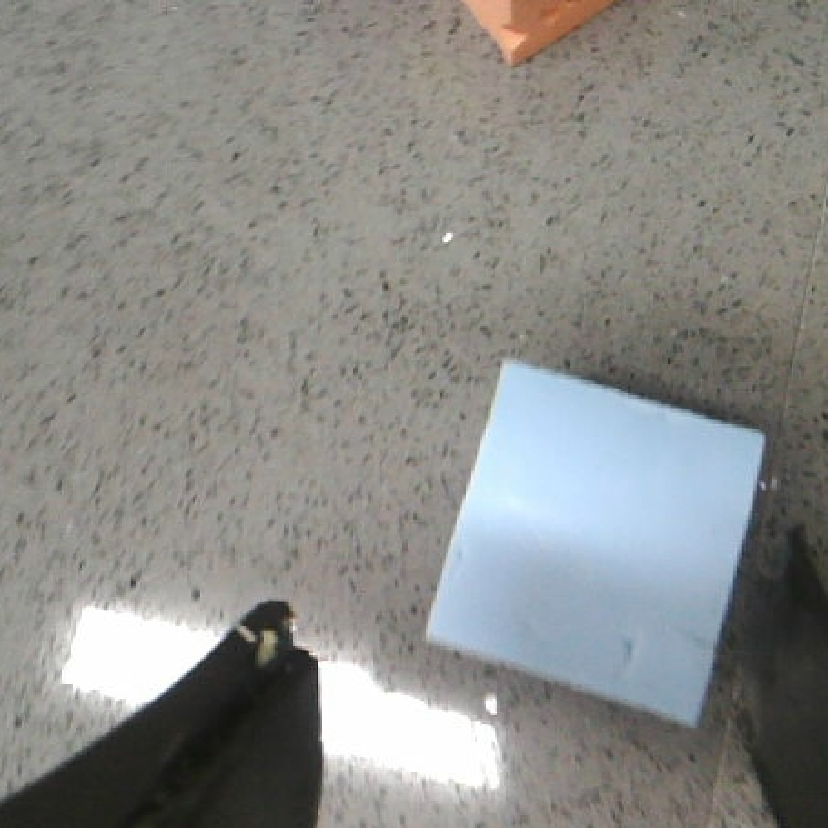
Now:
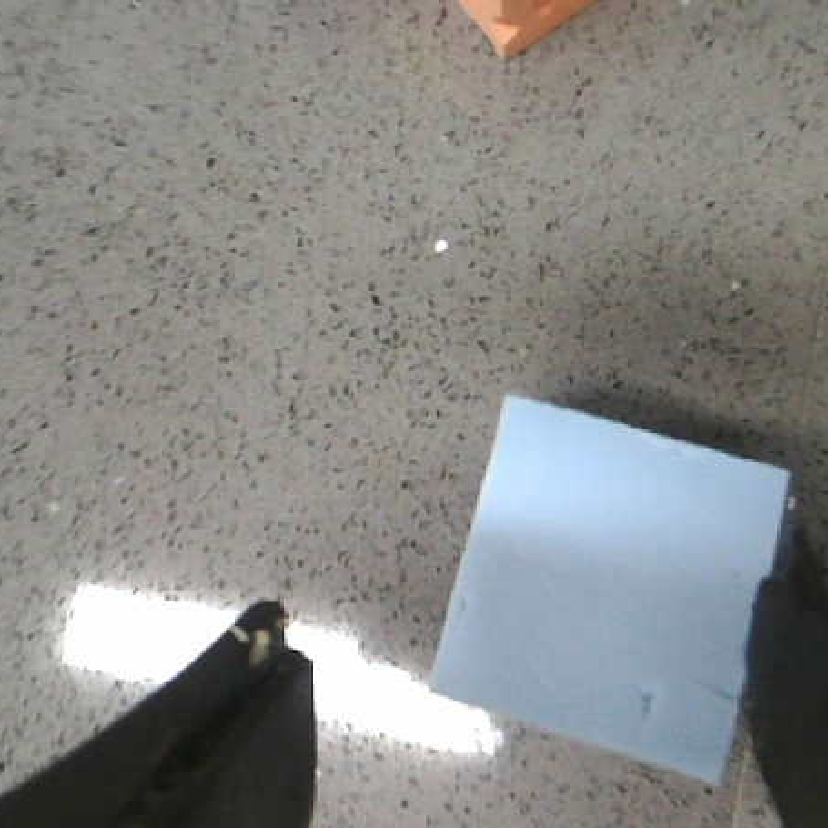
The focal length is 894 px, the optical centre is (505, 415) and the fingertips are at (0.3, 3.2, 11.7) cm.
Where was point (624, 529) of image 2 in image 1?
[611, 487]
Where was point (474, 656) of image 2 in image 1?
[469, 601]
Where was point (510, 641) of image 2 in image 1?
[503, 589]
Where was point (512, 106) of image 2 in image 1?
[518, 108]
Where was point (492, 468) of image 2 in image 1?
[489, 429]
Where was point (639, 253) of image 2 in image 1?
[635, 247]
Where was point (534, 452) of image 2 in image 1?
[529, 414]
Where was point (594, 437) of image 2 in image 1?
[585, 402]
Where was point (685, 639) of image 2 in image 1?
[665, 590]
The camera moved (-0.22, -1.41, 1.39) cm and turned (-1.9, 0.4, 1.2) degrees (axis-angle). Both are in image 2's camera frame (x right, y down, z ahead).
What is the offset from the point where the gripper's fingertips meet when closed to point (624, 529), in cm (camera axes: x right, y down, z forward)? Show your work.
Match in image 1: (611, 487)
Lens distortion: small
With the camera's turn undone = (611, 487) rotated by (1.9, -0.4, -1.2) degrees = (606, 455)
Disparity in y = 455 − 529 = -74 px
Pixels from centre = 455 − 415 = 40 px
Depth = (focal length × move down − pixels from centre × move ahead) ÷ disparity = (894 × (-1.41) − 40 × 1.39) ÷ (-74) = (-1260.54 − 55.6) ÷ (-74) = -1316.14 ÷ (-74) = 17.8 cm
Right of the camera = (x − centre x) × depth ÷ focal length = (624 − 505) × 17.8 ÷ 894 = 2.4 cm
Down from the camera = (y − centre y) × depth ÷ focal length = (529 − 415) × 17.8 ÷ 894 = 2.3 cm
From the fingertips = (right, down, depth) − fingertips = (2.4, 2.3, 17.8) − (0.3, 3.2, 11.7) = (2.1, -0.9, 6.1) cm
Between the fingers? no
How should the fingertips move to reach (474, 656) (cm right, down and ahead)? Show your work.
Match in image 1: (469, 601)
Lens distortion: small
With the camera's turn undone = (469, 601) rotated by (1.9, -0.4, -1.2) degrees = (467, 571)
Disparity in y = 571 − 656 = -85 px
Pixels from centre = 571 − 415 = 156 px
Depth = (focal length × move down − pixels from centre × move ahead) ÷ disparity = (894 × (-1.41) − 156 × 1.39) ÷ (-85) = (-1260.54 − 216.84) ÷ (-85) = -1477.38 ÷ (-85) = 17.4 cm
Right of the camera = (x − centre x) × depth ÷ focal length = (474 − 505) × 17.4 ÷ 894 = -0.6 cm
Down from the camera = (y − centre y) × depth ÷ focal length = (656 − 415) × 17.4 ÷ 894 = 4.7 cm
From the fingertips = (right, down, depth) − fingertips = (-0.6, 4.7, 17.4) − (0.3, 3.2, 11.7) = (-0.9, 1.5, 5.7) cm
Between the fingers? no
